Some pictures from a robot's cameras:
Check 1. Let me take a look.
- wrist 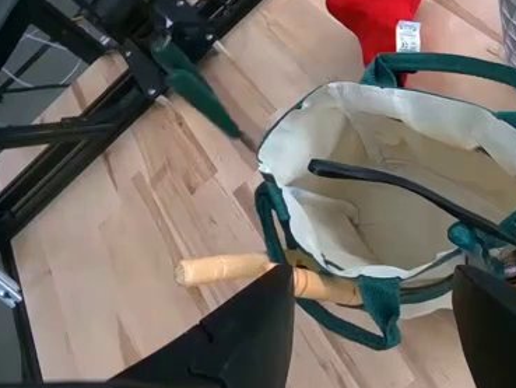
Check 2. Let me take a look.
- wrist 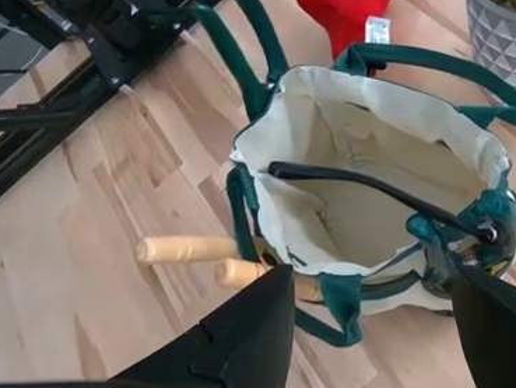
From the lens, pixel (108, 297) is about 20.7 inches away.
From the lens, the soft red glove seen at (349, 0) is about 17.3 inches away.
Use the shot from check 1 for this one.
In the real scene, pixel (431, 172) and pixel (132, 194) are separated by 16.4 inches, point to point.
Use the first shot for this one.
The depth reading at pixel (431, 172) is 12.5 inches.
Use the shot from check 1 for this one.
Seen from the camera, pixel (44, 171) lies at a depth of 28.7 inches.
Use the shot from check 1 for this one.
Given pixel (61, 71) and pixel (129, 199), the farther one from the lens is pixel (61, 71).
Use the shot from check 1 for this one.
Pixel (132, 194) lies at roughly 24.5 inches from the camera.
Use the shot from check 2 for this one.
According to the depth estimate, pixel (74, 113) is 25.9 inches from the camera.
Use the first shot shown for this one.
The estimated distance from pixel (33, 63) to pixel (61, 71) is 12.8 inches.
